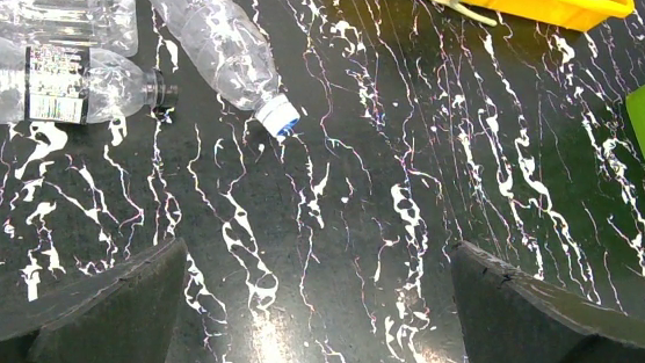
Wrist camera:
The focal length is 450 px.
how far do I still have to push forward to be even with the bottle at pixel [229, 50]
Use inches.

9.7 in more.

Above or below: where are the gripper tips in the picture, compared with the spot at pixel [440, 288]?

In the picture, the gripper tips are above the spot at pixel [440, 288].

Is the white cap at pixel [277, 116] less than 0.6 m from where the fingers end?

Yes

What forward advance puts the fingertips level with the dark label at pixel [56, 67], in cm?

19.0 cm ahead.

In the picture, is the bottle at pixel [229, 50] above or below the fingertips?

In the picture, the bottle at pixel [229, 50] is above the fingertips.

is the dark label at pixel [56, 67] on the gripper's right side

No

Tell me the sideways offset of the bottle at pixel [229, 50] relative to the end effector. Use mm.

It's 76 mm to the left.

